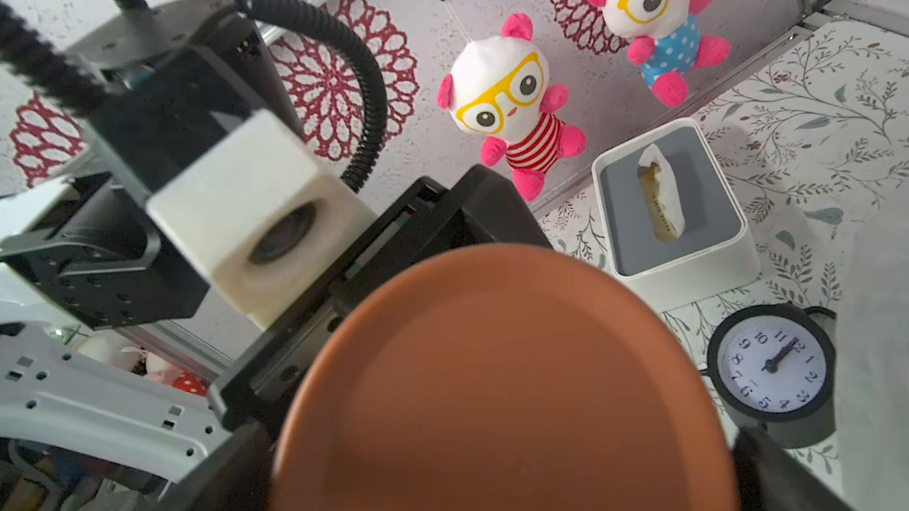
Is the tissue box seen at x=680, y=272 farther from the right or left edge of the photo?
Answer:
left
Could the gripper sweep through the whole right half of the photo and hit the clock?
Answer:
yes
